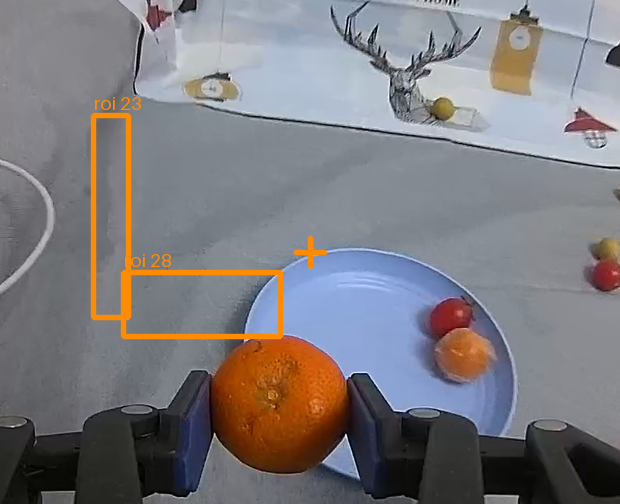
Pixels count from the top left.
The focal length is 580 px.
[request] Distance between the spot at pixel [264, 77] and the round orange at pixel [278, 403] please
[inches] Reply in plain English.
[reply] Straight-line distance, the spot at pixel [264, 77] to the round orange at pixel [278, 403]: 22.4 in.
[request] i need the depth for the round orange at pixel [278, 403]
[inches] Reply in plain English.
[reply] In camera coordinates, the round orange at pixel [278, 403] has a depth of 5.0 in.
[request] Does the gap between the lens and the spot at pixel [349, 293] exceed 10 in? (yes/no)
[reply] Yes
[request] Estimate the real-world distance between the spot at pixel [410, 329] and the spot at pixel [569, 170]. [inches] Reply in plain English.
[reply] In the real scene, the spot at pixel [410, 329] and the spot at pixel [569, 170] are separated by 13.3 in, point to point.
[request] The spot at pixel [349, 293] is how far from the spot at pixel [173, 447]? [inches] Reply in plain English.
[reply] The spot at pixel [173, 447] and the spot at pixel [349, 293] are 13.8 in apart.
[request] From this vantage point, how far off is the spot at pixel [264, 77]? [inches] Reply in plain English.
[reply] From where the picture was taken, the spot at pixel [264, 77] is about 25.4 in away.
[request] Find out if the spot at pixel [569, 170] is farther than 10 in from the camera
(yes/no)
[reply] Yes
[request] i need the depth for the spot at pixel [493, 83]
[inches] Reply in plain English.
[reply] The distance from the camera to the spot at pixel [493, 83] is 28.1 in.
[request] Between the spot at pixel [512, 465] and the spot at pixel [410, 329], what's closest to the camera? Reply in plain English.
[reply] In the comparison between the spot at pixel [512, 465] and the spot at pixel [410, 329], the closer to the camera is the spot at pixel [512, 465].
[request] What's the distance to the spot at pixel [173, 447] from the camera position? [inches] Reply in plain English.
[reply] The range from the camera to the spot at pixel [173, 447] is 3.8 in.
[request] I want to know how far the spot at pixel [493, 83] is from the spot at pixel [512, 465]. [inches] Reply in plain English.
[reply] The spot at pixel [493, 83] and the spot at pixel [512, 465] are 27.7 in apart.
